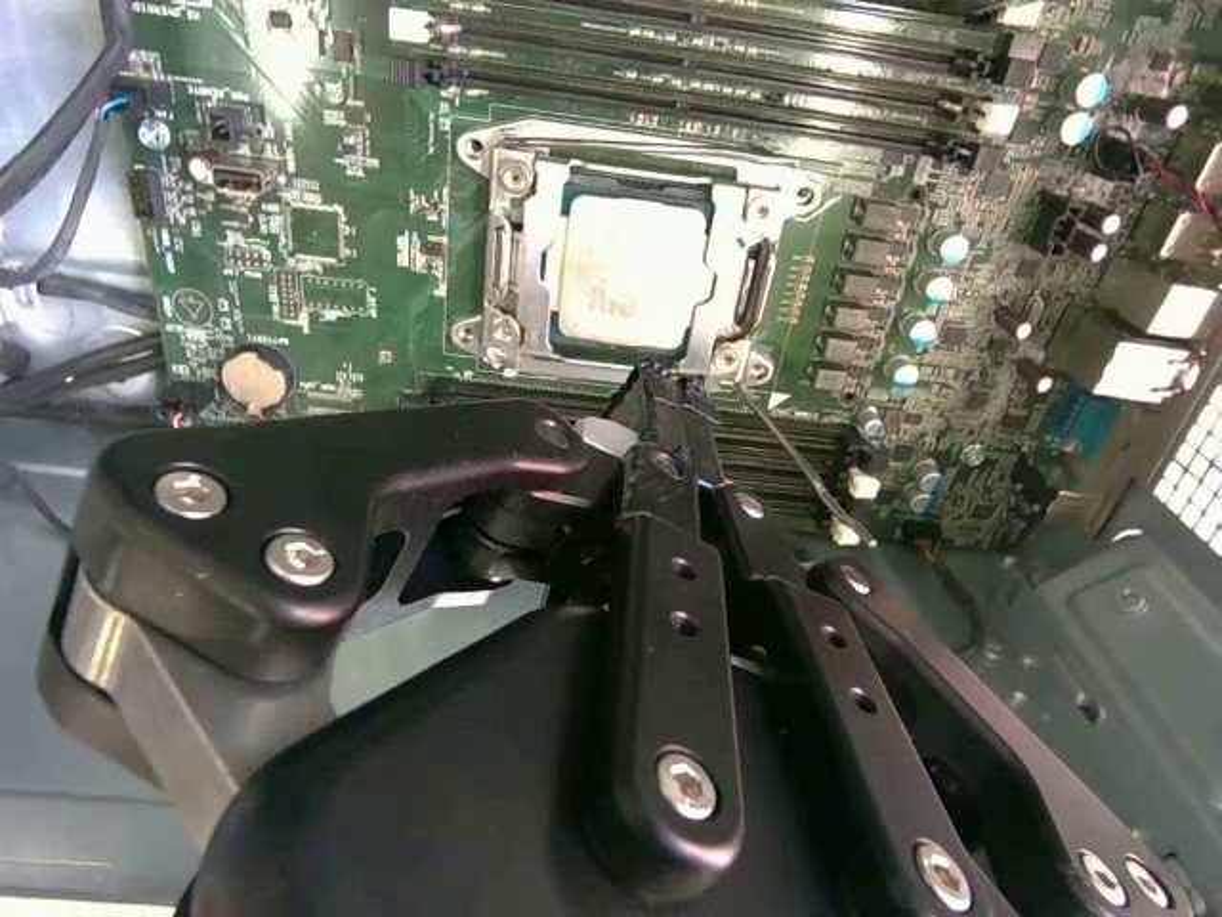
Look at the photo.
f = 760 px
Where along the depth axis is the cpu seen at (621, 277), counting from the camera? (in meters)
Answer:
Approx. 0.220 m.
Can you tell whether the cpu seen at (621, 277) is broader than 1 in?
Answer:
Yes.
